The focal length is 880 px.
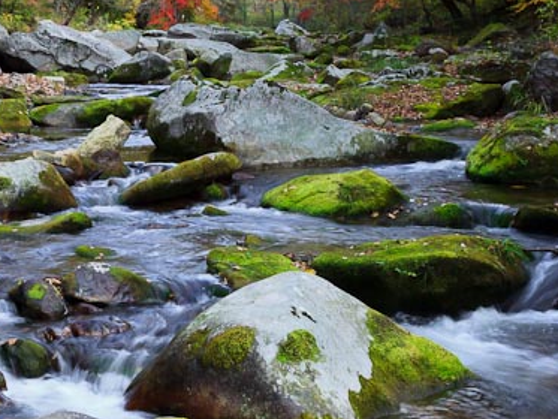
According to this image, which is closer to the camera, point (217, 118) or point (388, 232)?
point (388, 232)

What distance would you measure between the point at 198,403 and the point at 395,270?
274 cm

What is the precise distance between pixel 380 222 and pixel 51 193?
13.0 ft

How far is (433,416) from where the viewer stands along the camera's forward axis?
5983 millimetres

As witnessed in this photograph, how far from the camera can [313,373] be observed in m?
5.46

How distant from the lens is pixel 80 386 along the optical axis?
6.25 metres

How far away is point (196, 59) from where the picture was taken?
2360 centimetres

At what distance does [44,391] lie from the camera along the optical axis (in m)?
6.10

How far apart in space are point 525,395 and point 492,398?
264mm

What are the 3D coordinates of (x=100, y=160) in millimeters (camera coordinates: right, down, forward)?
(-2603, -705, 12607)

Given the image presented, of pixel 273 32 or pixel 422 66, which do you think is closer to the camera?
pixel 422 66

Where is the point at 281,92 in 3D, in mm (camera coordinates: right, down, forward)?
(19, -1808, 13698)

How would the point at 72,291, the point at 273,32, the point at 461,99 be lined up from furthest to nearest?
1. the point at 273,32
2. the point at 461,99
3. the point at 72,291

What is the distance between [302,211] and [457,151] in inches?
154

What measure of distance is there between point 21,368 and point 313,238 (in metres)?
3.98

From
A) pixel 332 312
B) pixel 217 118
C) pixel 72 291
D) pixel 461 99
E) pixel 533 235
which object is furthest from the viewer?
pixel 461 99

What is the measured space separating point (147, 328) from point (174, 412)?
1558 millimetres

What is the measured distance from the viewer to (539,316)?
26.0 feet

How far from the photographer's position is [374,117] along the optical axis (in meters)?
16.4

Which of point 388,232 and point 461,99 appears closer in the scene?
point 388,232

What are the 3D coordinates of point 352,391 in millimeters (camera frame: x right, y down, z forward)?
(460, 1169, 5668)

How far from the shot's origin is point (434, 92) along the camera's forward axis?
1819 centimetres

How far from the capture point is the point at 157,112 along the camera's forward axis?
44.8 ft
